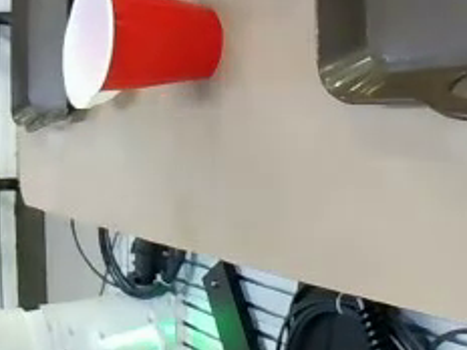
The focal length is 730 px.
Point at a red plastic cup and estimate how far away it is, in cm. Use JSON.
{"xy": [129, 37], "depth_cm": 54.3}
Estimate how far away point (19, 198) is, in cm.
409.1
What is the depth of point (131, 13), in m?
0.55
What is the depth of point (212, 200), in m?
0.63
